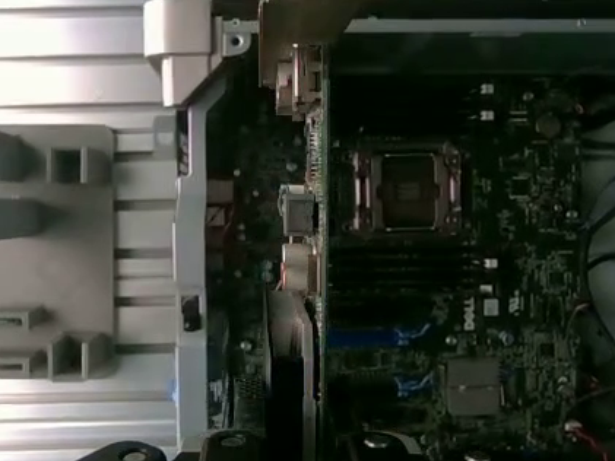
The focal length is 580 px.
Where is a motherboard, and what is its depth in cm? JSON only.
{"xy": [449, 340], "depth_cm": 45.9}
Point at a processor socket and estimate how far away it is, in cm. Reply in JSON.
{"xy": [409, 183], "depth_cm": 45.5}
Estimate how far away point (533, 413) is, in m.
0.465
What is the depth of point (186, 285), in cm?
30.6
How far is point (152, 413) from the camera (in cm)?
47.3
